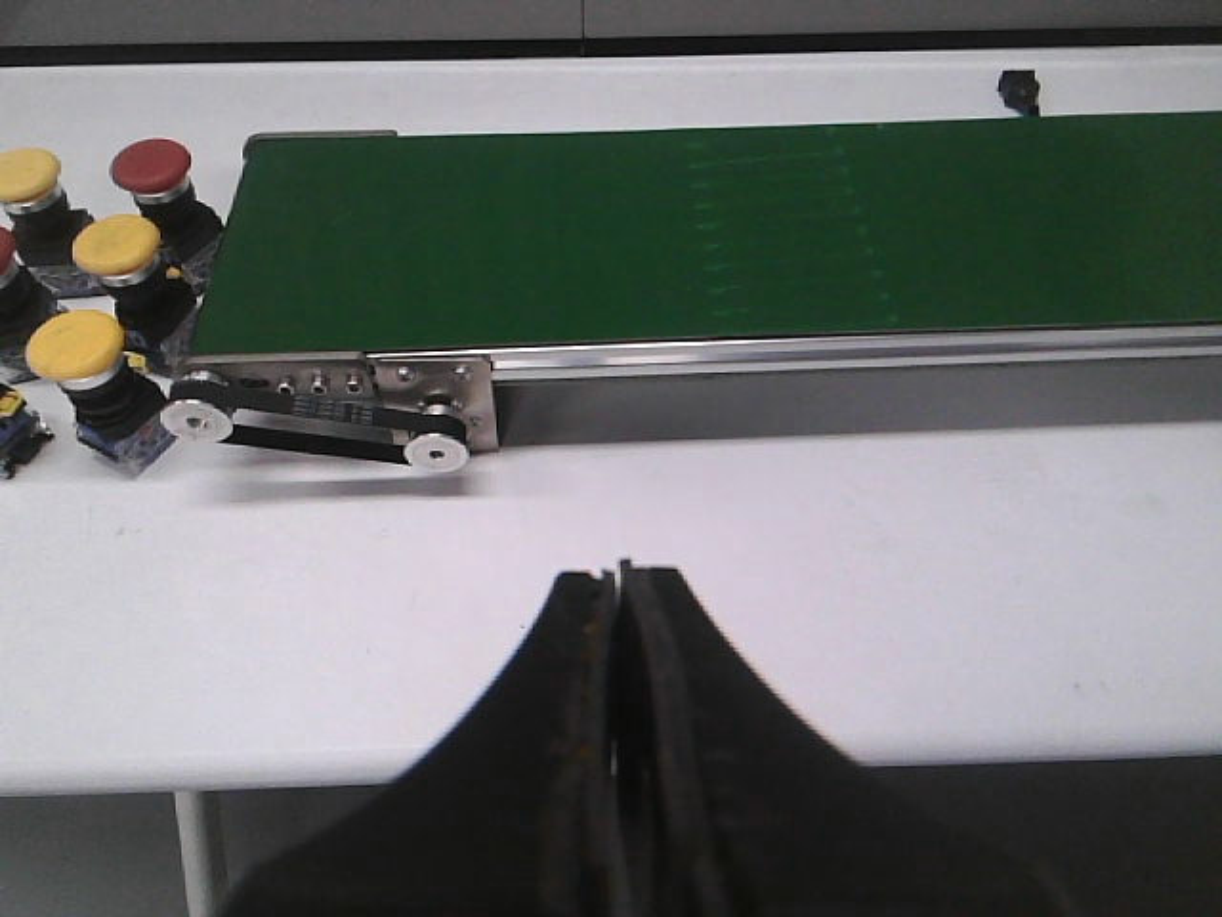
The width across the red button located at (149,167) works out to 3.8 cm.
Between the yellow button located at (79,344) and the red button located at (149,167), the greater distance from the camera belongs to the red button.
Measured point to point, the yellow button located at (79,344) and the red button located at (149,167) are 11.6 cm apart.
In this image, the depth of the green conveyor belt located at (367,243) is roughly 44.0 cm.
